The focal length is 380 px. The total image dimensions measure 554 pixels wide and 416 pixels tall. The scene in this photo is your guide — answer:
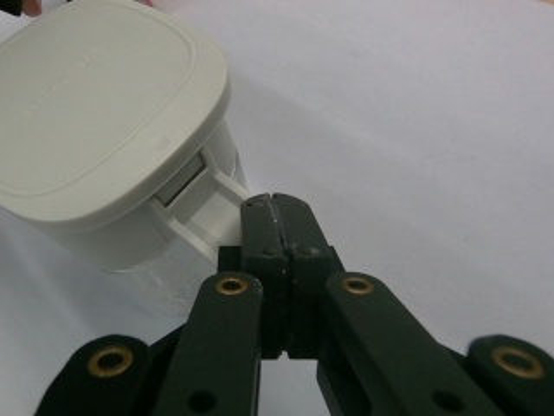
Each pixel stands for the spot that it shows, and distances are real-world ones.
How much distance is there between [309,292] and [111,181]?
0.177 feet

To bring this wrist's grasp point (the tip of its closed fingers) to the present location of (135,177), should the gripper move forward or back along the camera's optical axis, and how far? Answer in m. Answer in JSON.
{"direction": "back", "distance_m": 0.024}

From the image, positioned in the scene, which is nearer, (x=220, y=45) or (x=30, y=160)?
(x=30, y=160)

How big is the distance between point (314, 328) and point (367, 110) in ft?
0.604

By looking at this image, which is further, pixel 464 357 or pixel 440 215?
pixel 440 215

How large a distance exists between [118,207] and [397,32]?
248mm

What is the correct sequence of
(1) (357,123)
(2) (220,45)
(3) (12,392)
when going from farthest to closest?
(2) (220,45) > (1) (357,123) > (3) (12,392)

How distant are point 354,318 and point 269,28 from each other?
0.272m

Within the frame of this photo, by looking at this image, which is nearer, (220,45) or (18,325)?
(18,325)

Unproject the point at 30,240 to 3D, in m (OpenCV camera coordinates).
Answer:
(-0.150, 0.019, 0.214)

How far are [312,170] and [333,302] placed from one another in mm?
153

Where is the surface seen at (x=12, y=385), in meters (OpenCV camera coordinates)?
(-0.131, 0.088, 0.173)

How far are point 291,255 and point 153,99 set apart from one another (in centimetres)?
5.7

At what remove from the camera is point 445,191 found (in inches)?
8.01

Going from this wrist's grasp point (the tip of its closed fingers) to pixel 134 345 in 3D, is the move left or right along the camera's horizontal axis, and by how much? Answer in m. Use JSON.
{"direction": "left", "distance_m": 0.021}

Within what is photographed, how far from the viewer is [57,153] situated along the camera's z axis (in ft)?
0.312

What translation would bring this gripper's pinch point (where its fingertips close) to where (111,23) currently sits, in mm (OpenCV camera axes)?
(-52, -67, 6)

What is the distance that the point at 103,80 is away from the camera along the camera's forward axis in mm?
106

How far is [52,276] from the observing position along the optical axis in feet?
0.659

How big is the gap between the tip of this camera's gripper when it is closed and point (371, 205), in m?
0.104

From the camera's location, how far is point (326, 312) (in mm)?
73

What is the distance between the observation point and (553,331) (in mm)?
166

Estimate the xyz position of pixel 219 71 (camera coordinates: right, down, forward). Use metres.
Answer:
(-0.016, -0.037, 0.101)

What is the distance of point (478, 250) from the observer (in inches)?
7.33

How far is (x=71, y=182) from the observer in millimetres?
90

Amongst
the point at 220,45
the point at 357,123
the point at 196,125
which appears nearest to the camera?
the point at 196,125

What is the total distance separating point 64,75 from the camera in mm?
109
